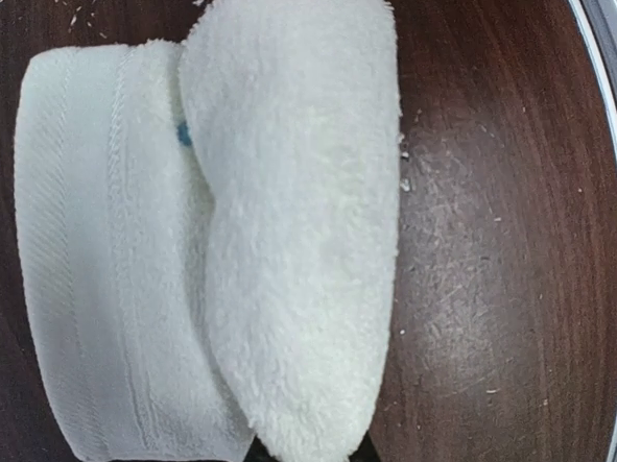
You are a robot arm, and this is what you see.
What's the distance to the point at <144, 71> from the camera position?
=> 7.8 centimeters
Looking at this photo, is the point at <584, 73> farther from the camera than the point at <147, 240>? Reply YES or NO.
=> YES
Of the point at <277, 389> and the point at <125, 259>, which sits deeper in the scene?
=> the point at <125, 259>
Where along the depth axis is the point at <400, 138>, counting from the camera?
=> 10.4 centimeters
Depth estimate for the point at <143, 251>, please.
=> 8.3 centimeters
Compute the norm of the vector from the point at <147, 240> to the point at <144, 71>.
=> 4.4 centimeters
